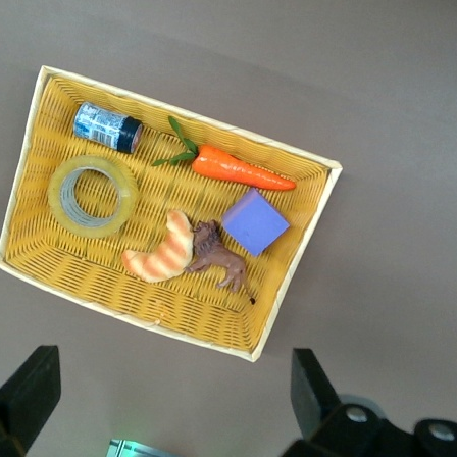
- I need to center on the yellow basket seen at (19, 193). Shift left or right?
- Left
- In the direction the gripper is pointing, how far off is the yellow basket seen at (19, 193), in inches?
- 14.5 inches
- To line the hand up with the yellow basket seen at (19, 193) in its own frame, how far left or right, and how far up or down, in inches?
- 9.1 inches left / 1.8 inches up
